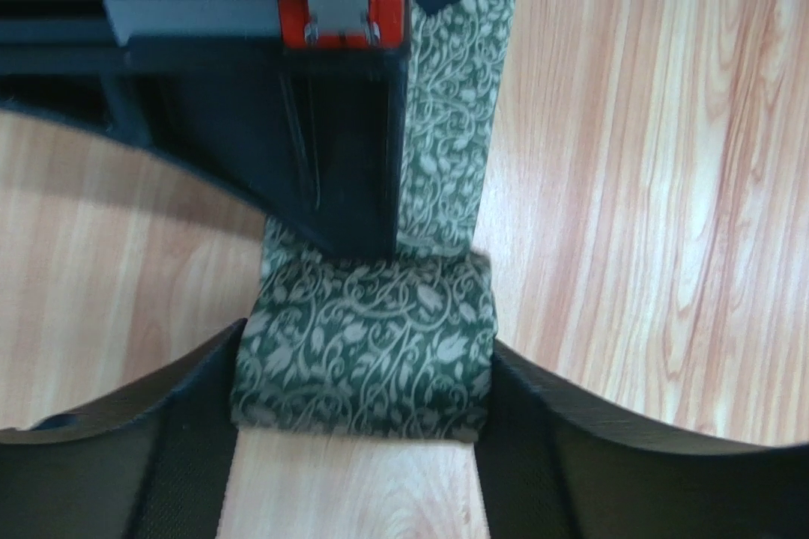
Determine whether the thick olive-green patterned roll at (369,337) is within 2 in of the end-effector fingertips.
yes

